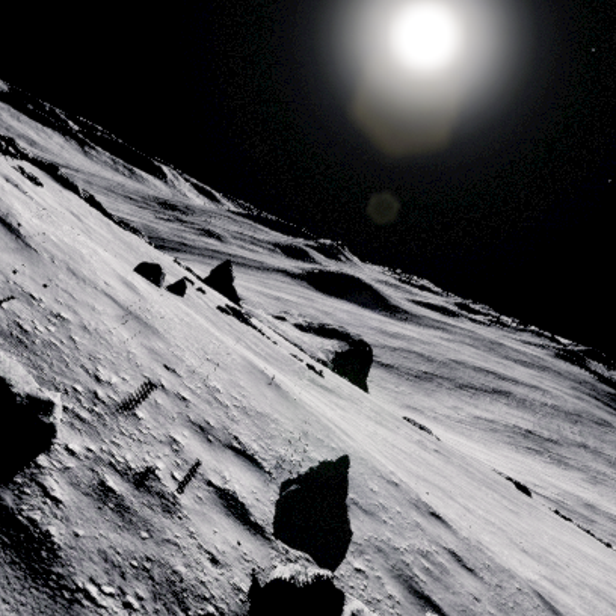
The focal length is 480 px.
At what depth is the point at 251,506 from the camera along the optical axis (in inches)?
177

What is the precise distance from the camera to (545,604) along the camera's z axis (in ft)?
25.6

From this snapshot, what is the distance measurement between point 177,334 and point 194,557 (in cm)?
405

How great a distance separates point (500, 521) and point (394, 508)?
6866mm

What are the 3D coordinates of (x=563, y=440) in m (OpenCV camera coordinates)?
(34.92, 17.86, 63.48)

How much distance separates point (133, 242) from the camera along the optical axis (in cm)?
1971

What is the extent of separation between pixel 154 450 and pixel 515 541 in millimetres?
10015

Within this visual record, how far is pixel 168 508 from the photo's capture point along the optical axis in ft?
11.9

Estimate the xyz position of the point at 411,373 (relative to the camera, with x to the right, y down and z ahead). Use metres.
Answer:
(16.85, 10.23, 76.23)

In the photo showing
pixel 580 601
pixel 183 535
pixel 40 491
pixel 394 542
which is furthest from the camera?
pixel 580 601

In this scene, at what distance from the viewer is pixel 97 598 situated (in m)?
2.64

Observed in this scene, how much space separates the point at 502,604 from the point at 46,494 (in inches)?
242

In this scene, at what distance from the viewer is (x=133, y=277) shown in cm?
790

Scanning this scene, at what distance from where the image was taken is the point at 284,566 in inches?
158

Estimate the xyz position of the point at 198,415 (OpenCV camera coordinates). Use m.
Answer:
(-1.06, 1.07, 5.28)

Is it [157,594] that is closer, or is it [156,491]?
[157,594]

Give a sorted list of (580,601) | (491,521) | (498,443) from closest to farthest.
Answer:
(580,601) → (491,521) → (498,443)

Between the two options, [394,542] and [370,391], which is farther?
[370,391]

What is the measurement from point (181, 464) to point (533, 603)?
6.39 meters

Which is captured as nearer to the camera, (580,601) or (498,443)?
(580,601)

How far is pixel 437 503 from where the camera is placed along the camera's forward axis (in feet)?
31.5

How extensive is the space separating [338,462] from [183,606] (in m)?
1.55

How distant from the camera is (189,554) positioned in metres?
3.38
